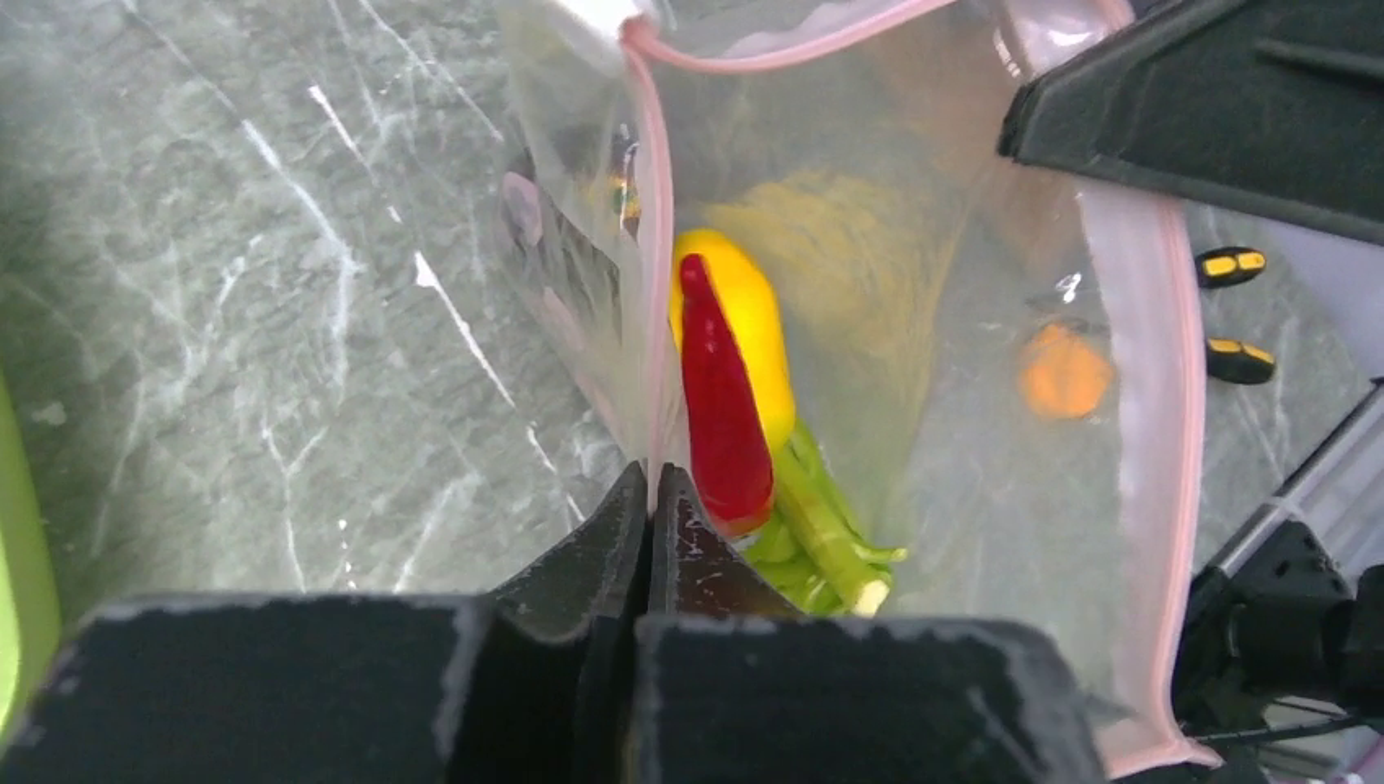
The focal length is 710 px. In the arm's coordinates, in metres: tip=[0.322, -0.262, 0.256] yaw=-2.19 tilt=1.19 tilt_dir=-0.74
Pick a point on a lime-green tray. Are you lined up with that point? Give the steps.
Lime-green tray: pixel (41, 624)
Spot straight below the gripper: (547, 553)
Error right in the image ≈ -0.195 m
Error up in the image ≈ -0.036 m
Image right, in the arm's axes = (cos(yaw), sin(yaw)) = (cos(-2.19), sin(-2.19)) = (-0.580, -0.814)
Image up, in the arm's axes = (-sin(yaw), cos(yaw)) = (0.814, -0.580)
Move = error right * image right + error up * image up = -0.195 * (-0.580, -0.814) + (-0.036) * (0.814, -0.580) = (0.084, 0.180) m
Target = tip + move = (0.322, -0.262) + (0.084, 0.180) = (0.406, -0.082) m
Distance to move = sqrt(0.084^2 + 0.180^2) = 0.199 m
Lined up (within 0.02 m)? 0.199 >= 0.02, so no
